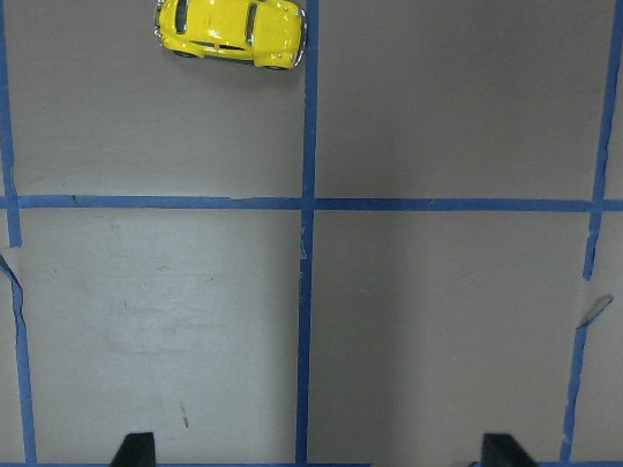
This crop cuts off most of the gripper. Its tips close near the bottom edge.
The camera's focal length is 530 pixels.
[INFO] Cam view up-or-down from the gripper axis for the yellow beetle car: Up.
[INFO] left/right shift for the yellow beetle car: 2.6 in left.
